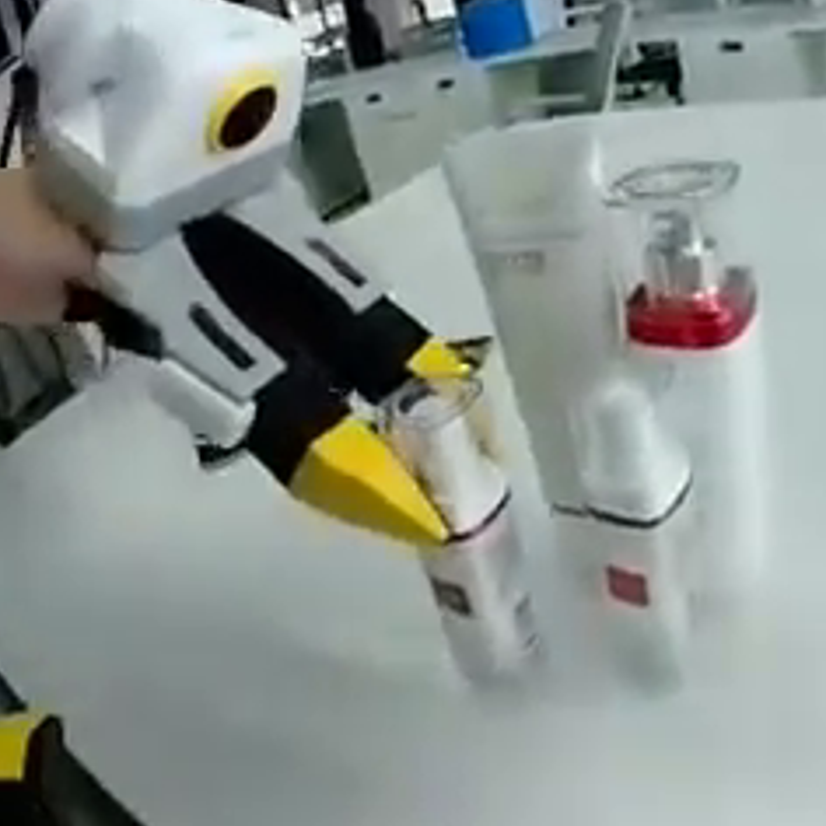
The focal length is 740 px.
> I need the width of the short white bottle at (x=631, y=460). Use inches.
Maybe 1.3 in.
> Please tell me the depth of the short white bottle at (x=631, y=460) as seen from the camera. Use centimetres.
I'd say 21.0 cm.
